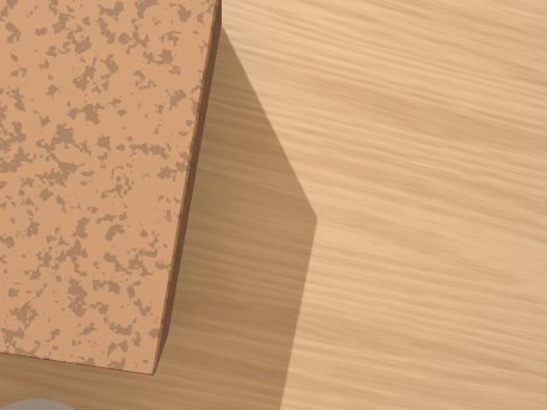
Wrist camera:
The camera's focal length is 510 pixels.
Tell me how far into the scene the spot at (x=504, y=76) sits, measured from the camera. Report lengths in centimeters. It's about 22.0 centimeters away.
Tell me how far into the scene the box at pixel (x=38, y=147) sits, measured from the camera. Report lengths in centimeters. It's about 15.9 centimeters away.
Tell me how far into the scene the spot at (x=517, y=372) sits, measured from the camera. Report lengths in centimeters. It's about 22.9 centimeters away.
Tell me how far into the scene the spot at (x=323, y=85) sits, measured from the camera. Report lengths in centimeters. It's about 21.2 centimeters away.
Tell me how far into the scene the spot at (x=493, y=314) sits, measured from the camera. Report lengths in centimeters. It's about 22.6 centimeters away.
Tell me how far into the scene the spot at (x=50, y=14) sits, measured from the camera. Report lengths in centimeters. It's about 15.7 centimeters away.
